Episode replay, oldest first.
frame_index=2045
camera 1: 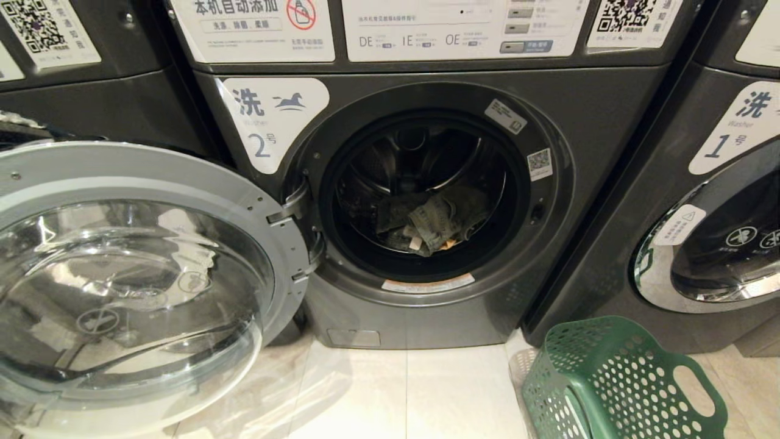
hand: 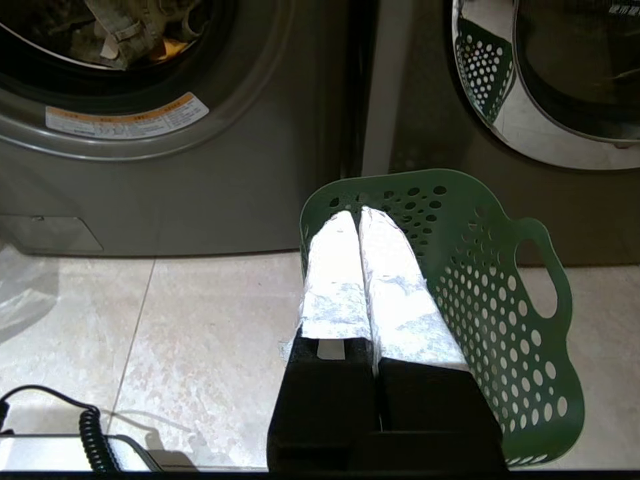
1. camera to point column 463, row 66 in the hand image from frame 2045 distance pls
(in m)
0.520
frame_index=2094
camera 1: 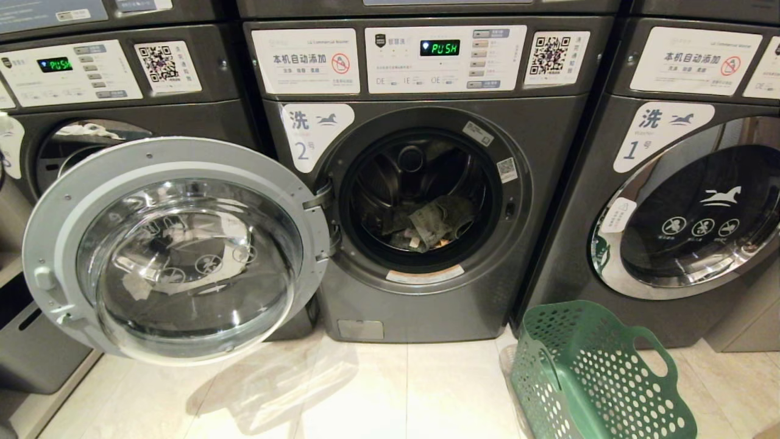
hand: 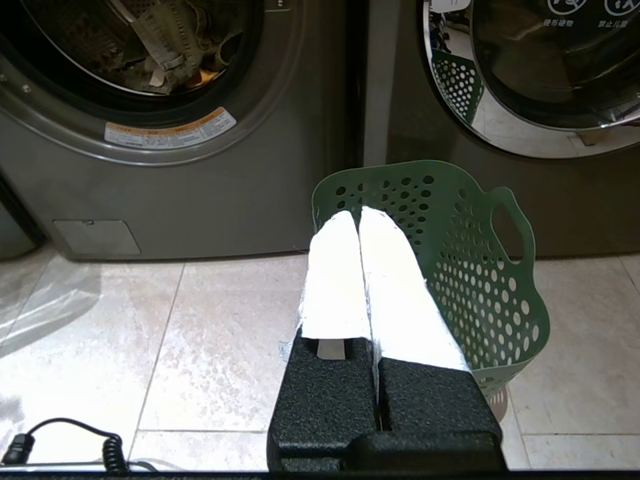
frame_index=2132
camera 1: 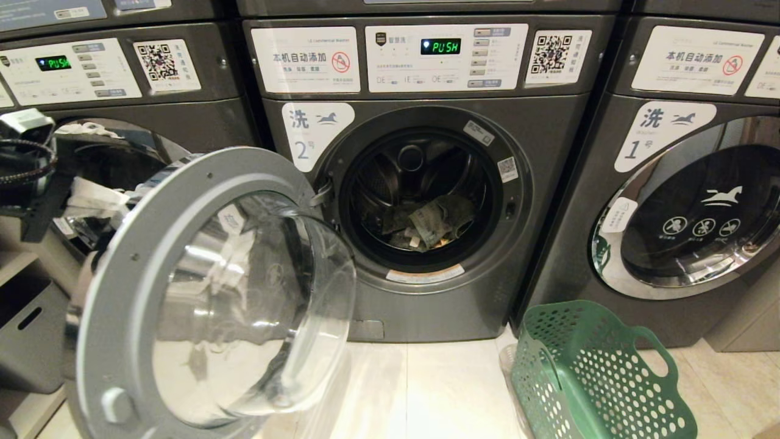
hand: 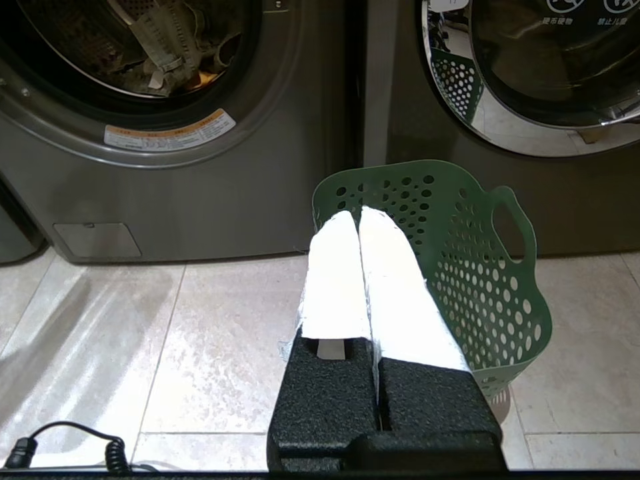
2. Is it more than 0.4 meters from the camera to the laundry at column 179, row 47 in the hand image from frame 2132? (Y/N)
Y
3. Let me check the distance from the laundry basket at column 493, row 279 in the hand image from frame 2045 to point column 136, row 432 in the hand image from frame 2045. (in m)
0.620
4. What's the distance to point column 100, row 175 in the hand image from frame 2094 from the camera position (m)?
0.827
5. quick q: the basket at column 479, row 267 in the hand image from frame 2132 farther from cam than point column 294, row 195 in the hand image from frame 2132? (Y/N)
N
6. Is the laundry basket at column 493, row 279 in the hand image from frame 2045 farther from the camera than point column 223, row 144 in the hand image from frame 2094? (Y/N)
N
